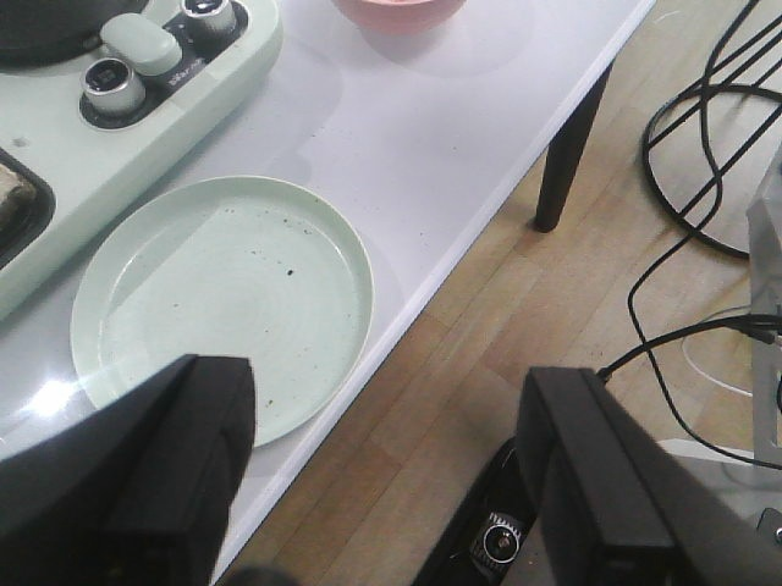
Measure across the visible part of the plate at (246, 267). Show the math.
True span ≈ 18.1 cm
Edges: (87, 269), (365, 336)
Span in pixels = √((365 - 87)² + (336 - 269)²) = 286 px
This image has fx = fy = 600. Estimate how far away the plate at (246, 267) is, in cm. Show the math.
Depth = focal length × true span / span in pixels = 600 × 18.1 / 286 = 38.0 cm
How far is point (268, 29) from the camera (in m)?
0.421
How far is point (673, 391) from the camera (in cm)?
112.8
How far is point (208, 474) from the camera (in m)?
0.084
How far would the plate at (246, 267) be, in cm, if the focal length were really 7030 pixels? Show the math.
Depth = focal length × true span / span in pixels = 7030 × 18.1 / 286 = 444.9 cm
